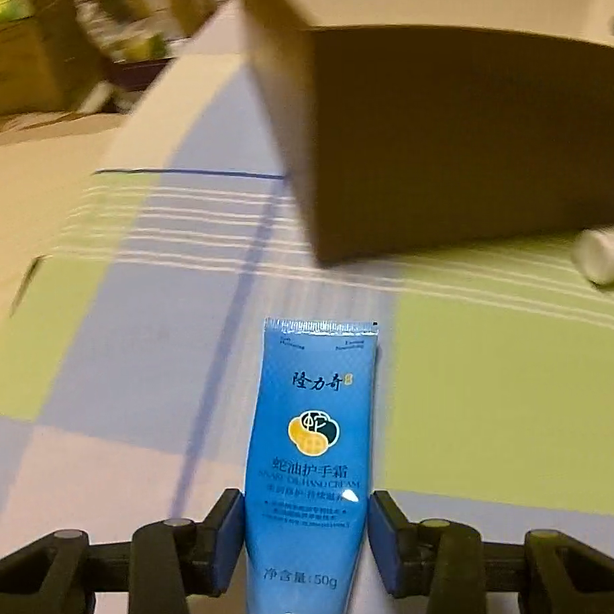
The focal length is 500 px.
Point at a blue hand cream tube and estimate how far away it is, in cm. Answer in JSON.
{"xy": [307, 461], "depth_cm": 16.3}
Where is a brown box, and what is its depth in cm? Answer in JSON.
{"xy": [445, 100], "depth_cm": 16.5}
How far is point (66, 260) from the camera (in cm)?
24.7
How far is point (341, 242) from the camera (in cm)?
22.6
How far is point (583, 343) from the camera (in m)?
0.215
